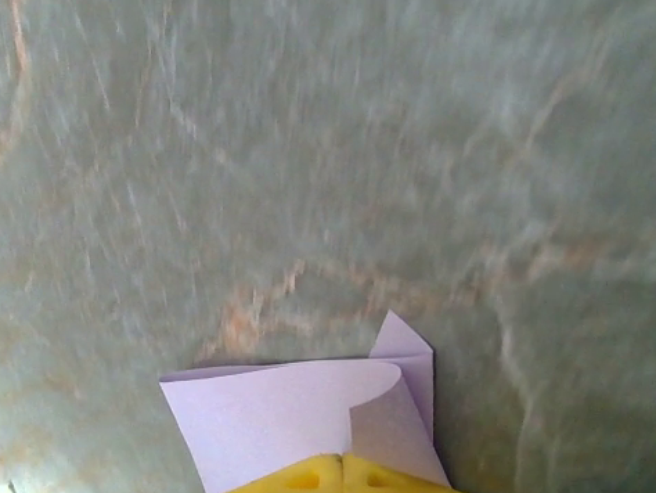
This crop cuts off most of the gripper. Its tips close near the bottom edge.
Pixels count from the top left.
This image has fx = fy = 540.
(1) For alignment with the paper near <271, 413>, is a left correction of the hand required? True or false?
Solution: True.
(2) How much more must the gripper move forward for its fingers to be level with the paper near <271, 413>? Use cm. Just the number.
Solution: 1.4
